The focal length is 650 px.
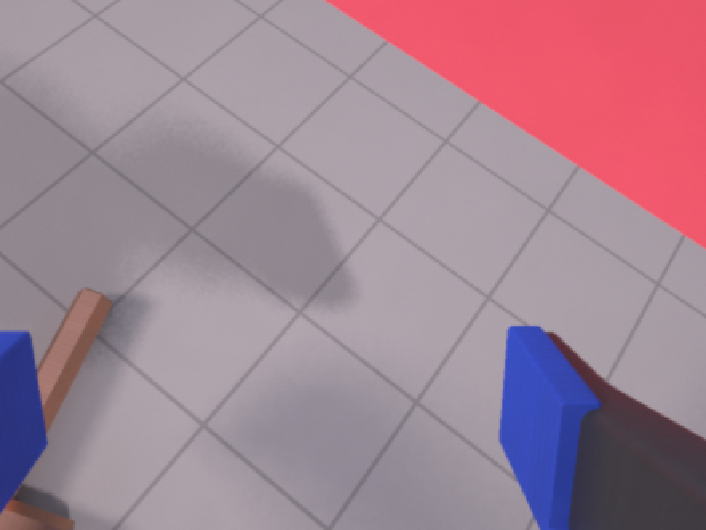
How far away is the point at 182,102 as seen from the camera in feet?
0.651

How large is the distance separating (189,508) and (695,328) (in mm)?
151

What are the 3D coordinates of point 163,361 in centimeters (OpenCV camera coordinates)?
(-4.8, 2.5, 16.3)

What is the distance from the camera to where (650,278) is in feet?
0.662

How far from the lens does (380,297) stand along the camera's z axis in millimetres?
182

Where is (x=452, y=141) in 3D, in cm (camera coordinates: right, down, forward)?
(3.2, -4.0, 21.1)

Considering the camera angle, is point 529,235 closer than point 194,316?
No

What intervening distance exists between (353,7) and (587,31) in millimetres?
89

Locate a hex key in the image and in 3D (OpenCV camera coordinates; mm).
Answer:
[56, 380], at (-69, 27, 148)

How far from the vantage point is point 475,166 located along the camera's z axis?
0.684ft

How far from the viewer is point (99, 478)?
5.85 inches

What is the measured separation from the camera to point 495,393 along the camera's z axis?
176 millimetres

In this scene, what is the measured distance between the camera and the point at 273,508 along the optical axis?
0.153 m

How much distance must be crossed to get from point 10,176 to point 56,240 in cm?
2.5

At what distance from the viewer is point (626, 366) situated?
0.187 m

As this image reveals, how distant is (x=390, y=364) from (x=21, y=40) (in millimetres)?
153
